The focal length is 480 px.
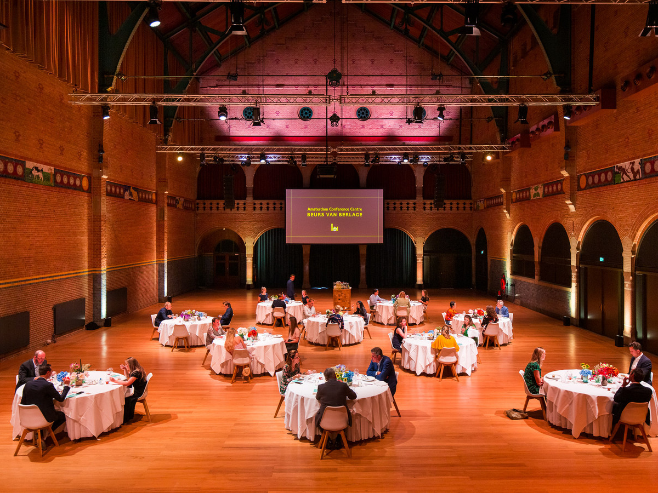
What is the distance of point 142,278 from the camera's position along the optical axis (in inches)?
677

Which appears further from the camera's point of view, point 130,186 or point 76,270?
point 130,186

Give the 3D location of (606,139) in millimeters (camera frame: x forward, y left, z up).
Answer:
(12015, -6938, 2664)

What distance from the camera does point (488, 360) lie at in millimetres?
10492

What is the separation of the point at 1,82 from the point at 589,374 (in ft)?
39.0

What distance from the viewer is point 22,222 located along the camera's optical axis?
34.9 ft

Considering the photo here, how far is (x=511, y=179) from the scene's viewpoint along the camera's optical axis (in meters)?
19.0

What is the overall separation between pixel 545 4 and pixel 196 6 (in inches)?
476

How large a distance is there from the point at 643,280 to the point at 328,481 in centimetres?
920

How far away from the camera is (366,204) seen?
2177 centimetres

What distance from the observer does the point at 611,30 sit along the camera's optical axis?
11.8m

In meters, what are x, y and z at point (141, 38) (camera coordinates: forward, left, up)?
(16.39, 6.32, 7.05)

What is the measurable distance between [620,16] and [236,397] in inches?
478

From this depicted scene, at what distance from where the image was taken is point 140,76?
13706 millimetres

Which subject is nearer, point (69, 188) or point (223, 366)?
point (223, 366)

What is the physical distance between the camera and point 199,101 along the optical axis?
13.8 metres

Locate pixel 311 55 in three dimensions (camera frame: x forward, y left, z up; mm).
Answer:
(22727, 835, 8978)

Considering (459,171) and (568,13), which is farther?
(459,171)

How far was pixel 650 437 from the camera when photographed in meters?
6.29

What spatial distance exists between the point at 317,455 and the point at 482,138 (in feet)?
61.6

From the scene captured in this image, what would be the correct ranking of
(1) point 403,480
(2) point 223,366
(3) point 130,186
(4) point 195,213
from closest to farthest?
(1) point 403,480, (2) point 223,366, (3) point 130,186, (4) point 195,213

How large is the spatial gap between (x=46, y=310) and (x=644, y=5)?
15.2 metres

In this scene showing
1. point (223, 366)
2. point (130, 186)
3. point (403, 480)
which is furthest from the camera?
point (130, 186)
